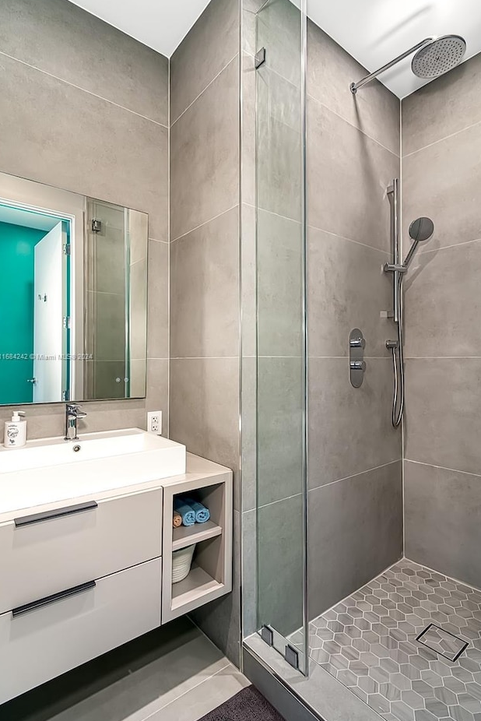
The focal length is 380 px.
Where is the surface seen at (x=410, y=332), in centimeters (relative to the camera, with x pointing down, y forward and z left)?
(-15, 193, -87)

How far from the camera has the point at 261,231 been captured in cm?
138

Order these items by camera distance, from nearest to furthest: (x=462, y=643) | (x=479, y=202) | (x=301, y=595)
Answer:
1. (x=301, y=595)
2. (x=462, y=643)
3. (x=479, y=202)

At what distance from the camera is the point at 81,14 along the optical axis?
5.11 feet

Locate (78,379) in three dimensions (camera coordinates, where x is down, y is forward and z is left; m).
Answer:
(0.08, 1.54, 0.66)

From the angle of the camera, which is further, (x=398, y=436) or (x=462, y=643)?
(x=398, y=436)

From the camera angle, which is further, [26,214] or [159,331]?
[159,331]

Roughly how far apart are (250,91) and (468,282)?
1.27 m

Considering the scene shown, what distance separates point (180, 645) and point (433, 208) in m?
2.24

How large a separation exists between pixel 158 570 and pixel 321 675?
2.00 feet

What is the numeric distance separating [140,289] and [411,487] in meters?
1.66

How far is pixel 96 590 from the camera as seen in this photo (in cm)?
110

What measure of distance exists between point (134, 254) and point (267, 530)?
4.18 ft

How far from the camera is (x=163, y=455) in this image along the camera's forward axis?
4.29ft

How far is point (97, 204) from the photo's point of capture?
1600 millimetres

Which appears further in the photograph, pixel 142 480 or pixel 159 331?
pixel 159 331

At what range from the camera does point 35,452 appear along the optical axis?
1.33 m

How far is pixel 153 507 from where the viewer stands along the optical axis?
47.8 inches

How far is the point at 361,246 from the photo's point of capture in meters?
1.78

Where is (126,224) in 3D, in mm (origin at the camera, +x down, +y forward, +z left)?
(-603, 1677, 506)

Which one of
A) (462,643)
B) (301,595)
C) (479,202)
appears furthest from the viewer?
(479,202)

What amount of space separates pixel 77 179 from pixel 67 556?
139cm

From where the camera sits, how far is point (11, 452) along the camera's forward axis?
1275 millimetres
